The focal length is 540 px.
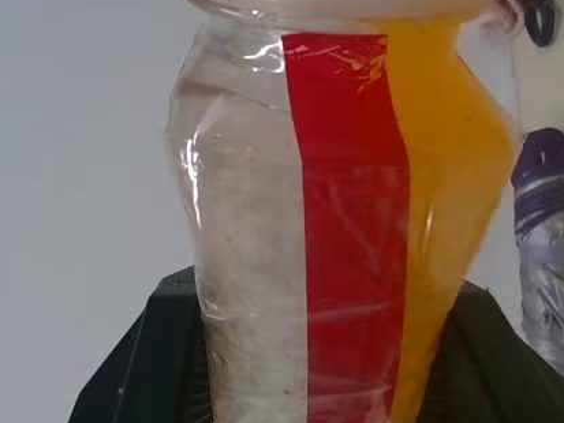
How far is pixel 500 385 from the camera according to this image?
0.063 meters

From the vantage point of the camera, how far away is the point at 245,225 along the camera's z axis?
0.212 feet

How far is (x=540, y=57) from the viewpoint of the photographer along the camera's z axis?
548 mm

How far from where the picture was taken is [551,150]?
458 millimetres

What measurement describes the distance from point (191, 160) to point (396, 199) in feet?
0.080

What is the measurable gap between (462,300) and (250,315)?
29 mm

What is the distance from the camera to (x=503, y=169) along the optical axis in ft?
0.217

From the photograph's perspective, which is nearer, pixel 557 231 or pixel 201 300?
pixel 201 300

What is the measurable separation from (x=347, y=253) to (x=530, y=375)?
2.6 centimetres

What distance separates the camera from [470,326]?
0.070 metres

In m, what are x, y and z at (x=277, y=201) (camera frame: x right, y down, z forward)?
(0.000, -0.001, 0.062)

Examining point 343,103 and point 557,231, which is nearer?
point 343,103

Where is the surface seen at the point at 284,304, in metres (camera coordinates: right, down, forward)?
(0.000, 0.012, 0.068)

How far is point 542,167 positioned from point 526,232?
0.056m

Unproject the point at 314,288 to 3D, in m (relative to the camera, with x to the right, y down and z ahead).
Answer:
(0.004, 0.009, 0.066)

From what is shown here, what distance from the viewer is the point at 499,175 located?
66 mm

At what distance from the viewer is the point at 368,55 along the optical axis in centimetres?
6.2

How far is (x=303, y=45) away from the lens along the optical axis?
6.3 centimetres

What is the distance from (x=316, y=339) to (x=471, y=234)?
23 mm
